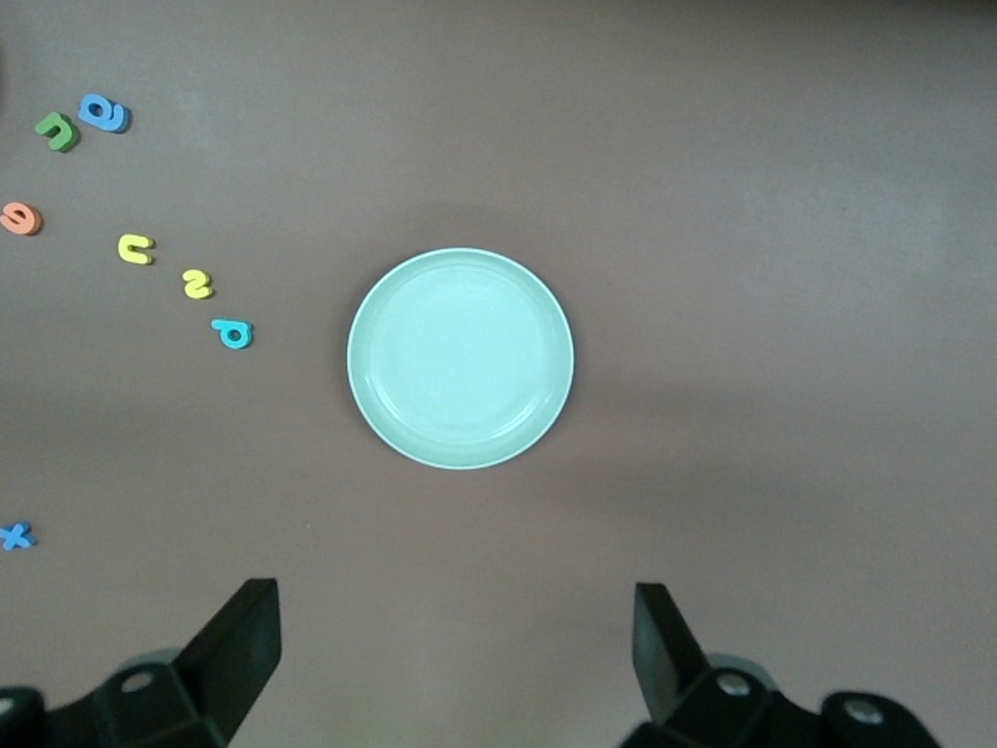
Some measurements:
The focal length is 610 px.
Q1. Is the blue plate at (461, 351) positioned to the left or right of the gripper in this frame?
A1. Left, I think.

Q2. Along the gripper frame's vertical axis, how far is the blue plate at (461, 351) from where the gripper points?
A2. Shift 1.5in up.

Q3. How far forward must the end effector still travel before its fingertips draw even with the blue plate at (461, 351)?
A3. 15.4in.

